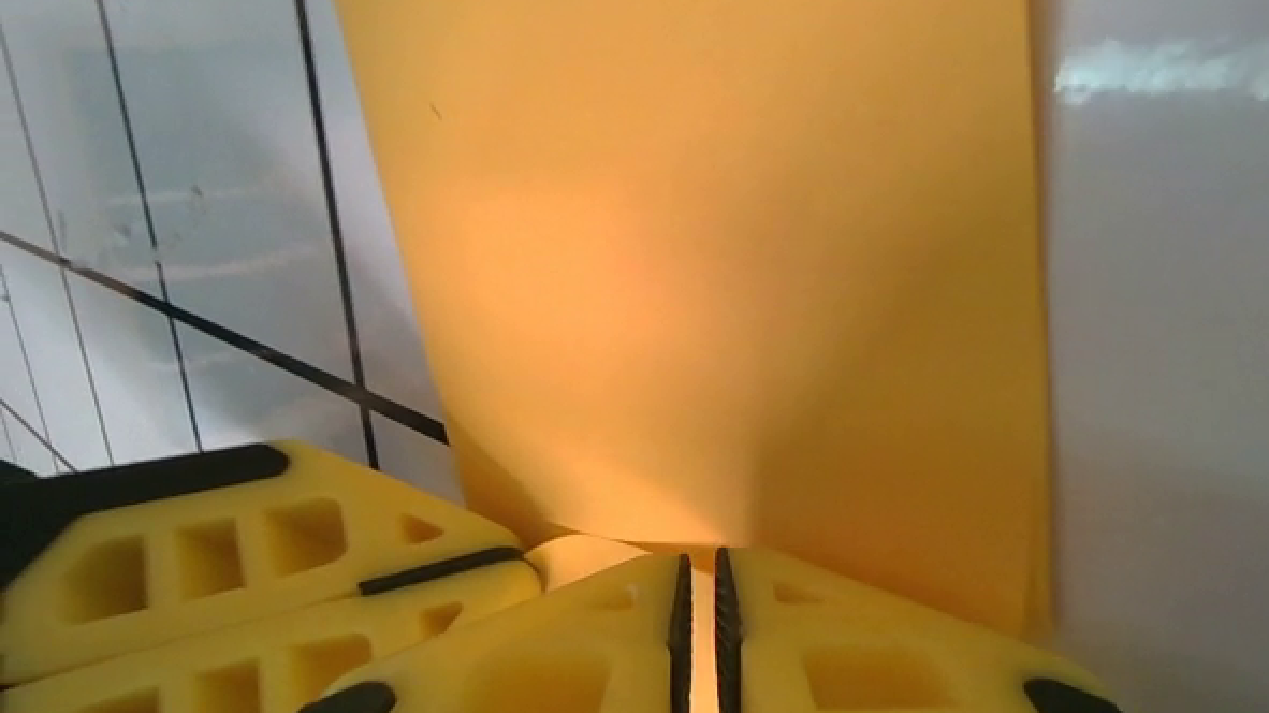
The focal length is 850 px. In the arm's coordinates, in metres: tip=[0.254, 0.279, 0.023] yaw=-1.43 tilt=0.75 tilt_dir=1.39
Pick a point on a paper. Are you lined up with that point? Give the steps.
Paper: at (683, 16)
Where the gripper would land if lowered vertically: (757, 558)
Offset right in the image ~ -0.007 m
Offset up in the image ~ 0.062 m
Image right, in the arm's axes = (cos(yaw), sin(yaw)) = (cos(-1.43), sin(-1.43)) = (0.140, -0.990)
Image up, in the arm's axes = (-sin(yaw), cos(yaw)) = (0.990, 0.140)
Move = offset right * image right + offset up * image up = -0.007 * (0.140, -0.990) + 0.062 * (0.990, 0.140) = (0.060, 0.016) m
New position = tip + move = (0.254, 0.279) + (0.060, 0.016) = (0.314, 0.295) m
Distance to move = sqrt(0.060**2 + 0.016**2) = 0.062 m
Lined up (within 0.02 m)? 0.062 >= 0.02, so no
